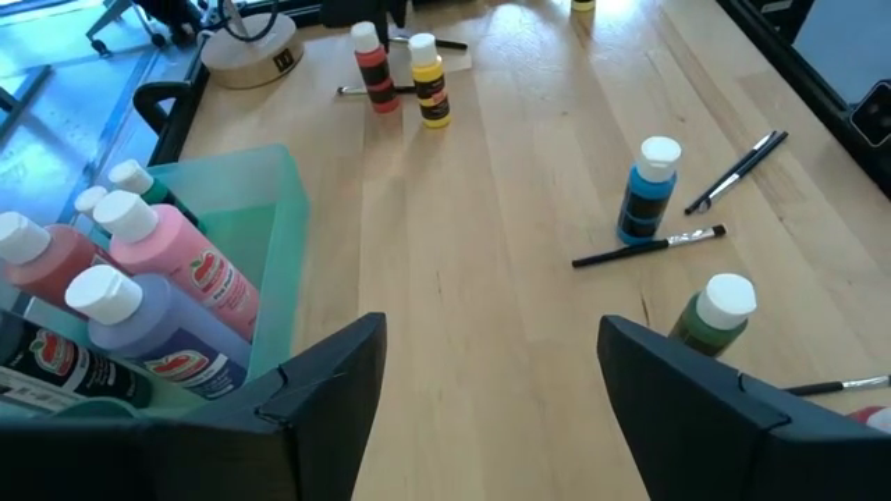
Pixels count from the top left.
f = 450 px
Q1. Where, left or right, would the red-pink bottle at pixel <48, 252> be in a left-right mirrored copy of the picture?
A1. Right

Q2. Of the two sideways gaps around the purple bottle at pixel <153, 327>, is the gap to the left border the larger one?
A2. No

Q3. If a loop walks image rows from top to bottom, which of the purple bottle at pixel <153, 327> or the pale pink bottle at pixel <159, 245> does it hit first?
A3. The pale pink bottle

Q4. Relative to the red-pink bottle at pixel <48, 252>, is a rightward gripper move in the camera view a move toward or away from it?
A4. Away from

